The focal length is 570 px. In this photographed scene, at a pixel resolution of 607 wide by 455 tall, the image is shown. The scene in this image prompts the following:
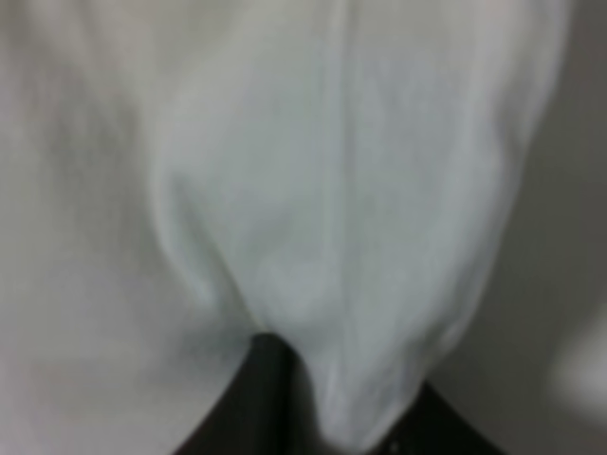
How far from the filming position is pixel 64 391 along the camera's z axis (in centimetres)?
9.5

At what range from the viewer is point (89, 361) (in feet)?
0.361

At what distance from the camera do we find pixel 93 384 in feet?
0.360

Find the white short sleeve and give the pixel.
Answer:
(314, 189)

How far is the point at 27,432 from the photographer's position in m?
0.084

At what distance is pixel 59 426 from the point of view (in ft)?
0.307

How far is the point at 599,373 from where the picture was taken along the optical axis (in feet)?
0.318

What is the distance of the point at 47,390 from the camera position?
95mm
